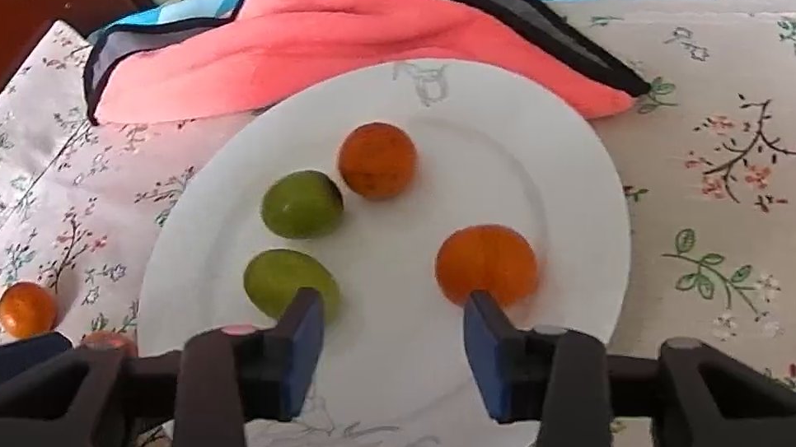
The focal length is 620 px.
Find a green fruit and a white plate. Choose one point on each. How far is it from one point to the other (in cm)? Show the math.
Green fruit: pixel (303, 205), depth ~ 24.2 cm
White plate: pixel (504, 153), depth ~ 24.7 cm
Offset across the image ~ 8.4 cm
Depth offset = 24.7 - 24.2 = 0.5 cm
Total distance = sqrt(offset across the image**2 + depth offset**2) = sqrt(8.4**2 + 0.5**2) = 8.4 cm
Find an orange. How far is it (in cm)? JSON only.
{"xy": [28, 309], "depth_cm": 26.8}
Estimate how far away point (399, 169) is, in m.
0.25
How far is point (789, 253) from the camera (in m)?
0.19
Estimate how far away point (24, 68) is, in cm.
40.7
